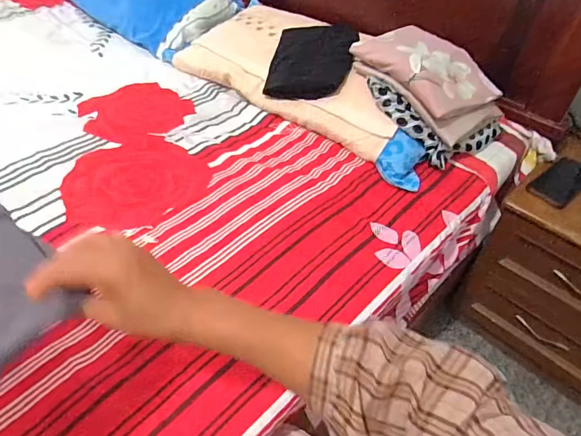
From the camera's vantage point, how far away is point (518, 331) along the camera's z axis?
3.303 ft

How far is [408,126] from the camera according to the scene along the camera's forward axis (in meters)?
0.789

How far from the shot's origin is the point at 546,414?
3.426ft

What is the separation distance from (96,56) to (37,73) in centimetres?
16.7

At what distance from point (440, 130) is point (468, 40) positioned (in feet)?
1.152

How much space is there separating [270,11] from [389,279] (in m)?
0.880

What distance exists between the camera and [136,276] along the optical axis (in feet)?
1.129

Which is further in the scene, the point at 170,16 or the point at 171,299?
the point at 170,16

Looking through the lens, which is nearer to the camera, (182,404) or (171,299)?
(171,299)

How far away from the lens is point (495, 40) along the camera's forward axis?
90.5 cm

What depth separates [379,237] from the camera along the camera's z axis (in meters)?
0.693

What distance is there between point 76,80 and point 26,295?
85.7 cm

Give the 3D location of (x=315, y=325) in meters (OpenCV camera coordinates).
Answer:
(0.021, 0.093, 0.351)

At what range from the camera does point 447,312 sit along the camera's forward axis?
3.673ft

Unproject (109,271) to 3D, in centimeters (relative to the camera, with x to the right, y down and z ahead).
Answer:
(-15.0, 4.5, 33.7)

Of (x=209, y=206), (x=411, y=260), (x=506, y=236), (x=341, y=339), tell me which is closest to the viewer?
(x=341, y=339)

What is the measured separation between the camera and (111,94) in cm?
99.4

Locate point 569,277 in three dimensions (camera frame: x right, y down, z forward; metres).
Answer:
(0.562, 0.121, 0.817)

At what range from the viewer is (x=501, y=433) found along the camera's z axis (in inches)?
10.51

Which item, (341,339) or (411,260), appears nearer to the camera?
(341,339)

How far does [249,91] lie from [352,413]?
31.01 inches

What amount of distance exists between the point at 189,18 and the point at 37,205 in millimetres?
676

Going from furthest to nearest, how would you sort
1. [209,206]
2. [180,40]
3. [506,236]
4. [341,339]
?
[180,40]
[506,236]
[209,206]
[341,339]
